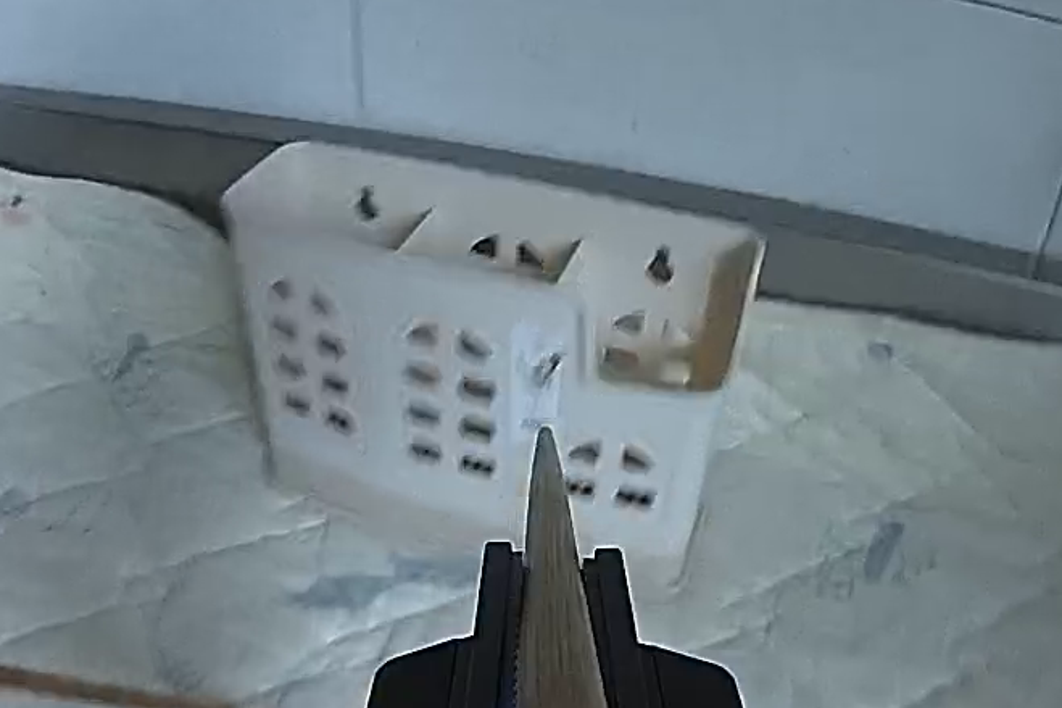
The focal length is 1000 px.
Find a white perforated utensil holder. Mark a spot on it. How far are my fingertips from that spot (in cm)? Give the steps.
Where the fingertips would meet: pixel (546, 602), depth: about 12.9 cm
White perforated utensil holder: pixel (429, 312), depth: about 34.1 cm
Ahead = object depth - fingertip depth = 34.1 - 12.9 = 21.2 cm
Right of the fingertips: about -3.8 cm
Down from the fingertips: about -4.2 cm
Distance = sqrt(ahead^2 + right^2 + down^2) = sqrt(21.2^2 + (-3.8)^2 + (-4.2)^2) = 21.9 cm
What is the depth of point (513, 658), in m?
0.099
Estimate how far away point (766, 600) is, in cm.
39.3
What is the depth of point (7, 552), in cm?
38.7
